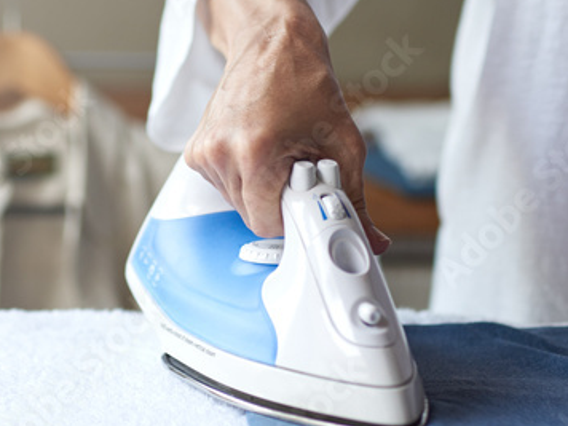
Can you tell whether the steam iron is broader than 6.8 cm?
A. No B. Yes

B.

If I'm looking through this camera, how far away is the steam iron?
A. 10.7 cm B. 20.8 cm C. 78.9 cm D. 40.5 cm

C.

